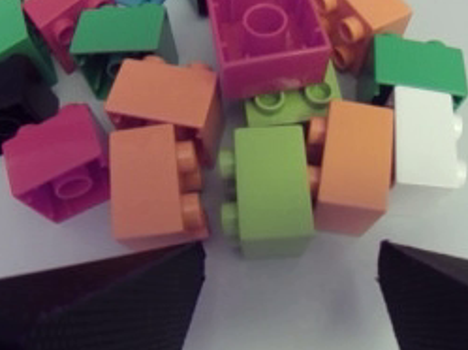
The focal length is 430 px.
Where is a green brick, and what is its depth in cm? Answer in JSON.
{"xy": [269, 211], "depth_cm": 10.8}
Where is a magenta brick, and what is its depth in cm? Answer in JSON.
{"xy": [269, 36], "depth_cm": 11.9}
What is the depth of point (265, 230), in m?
0.11
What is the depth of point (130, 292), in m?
0.07
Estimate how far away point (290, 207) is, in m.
0.11
